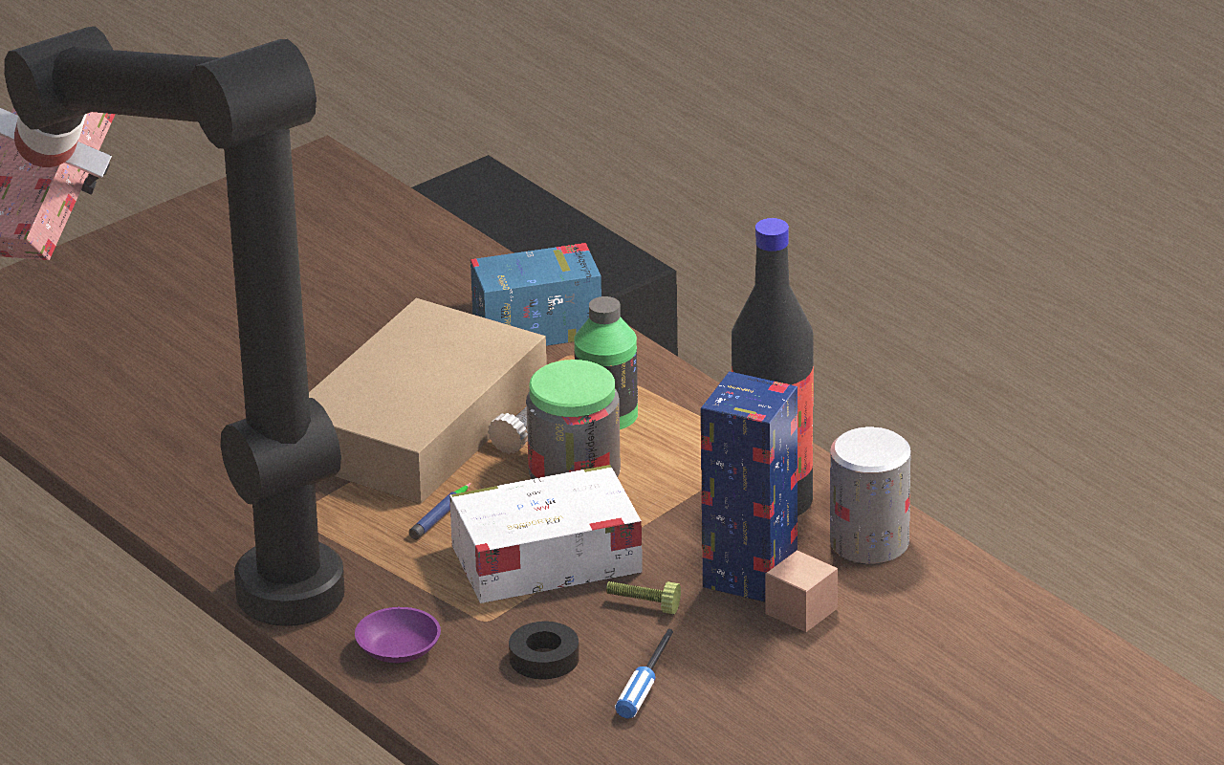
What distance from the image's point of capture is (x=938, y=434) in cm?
640.8

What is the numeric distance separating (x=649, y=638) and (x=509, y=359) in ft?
1.349

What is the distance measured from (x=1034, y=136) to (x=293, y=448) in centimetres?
285.3

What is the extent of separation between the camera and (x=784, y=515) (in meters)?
4.469

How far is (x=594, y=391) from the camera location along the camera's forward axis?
459.6 cm

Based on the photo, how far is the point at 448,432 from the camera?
464.3 cm

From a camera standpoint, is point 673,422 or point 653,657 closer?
point 653,657

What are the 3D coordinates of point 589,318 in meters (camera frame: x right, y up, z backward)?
(-0.022, 0.061, -4.696)

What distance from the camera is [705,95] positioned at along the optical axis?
7.181 metres

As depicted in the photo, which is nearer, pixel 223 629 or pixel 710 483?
pixel 710 483

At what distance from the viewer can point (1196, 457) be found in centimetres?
635.1

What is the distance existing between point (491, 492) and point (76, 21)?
3.026 metres

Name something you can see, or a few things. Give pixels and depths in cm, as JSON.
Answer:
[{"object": "box", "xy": [748, 482], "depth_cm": 442.1}, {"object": "jar", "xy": [572, 419], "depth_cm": 458.7}]

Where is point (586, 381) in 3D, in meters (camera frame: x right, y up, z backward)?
(-0.024, 0.001, -4.612)

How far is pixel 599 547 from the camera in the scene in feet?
14.760

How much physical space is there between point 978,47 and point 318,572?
3.001 m

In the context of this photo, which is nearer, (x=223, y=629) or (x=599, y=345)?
(x=599, y=345)

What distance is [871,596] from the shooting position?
4491mm
